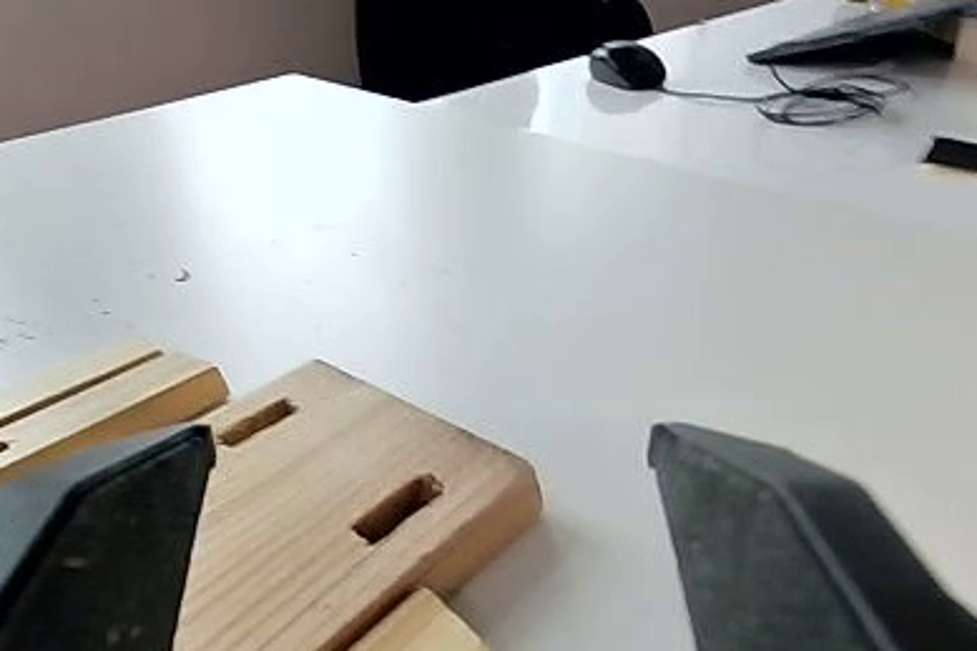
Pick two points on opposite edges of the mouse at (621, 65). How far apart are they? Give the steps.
Real size ≈ 7.8 cm
Endpoints: (591, 65), (661, 65)
Size in pixels = 661 − 591 = 70 px
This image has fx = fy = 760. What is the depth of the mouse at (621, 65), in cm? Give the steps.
Depth = focal length × real size ÷ size in pixels = 760 × 7.8 ÷ 70 = 84.7 cm
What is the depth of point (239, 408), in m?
0.34
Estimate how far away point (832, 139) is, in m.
0.63
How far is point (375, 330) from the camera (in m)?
0.42
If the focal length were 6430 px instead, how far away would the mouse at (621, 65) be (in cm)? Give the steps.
Depth = focal length × real size ÷ size in pixels = 6430 × 7.8 ÷ 70 = 716.5 cm
